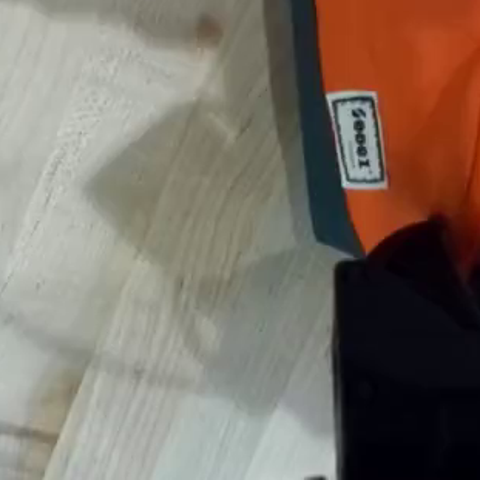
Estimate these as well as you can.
the small white label len - 0.03 metres
depth of the small white label - 0.19 metres
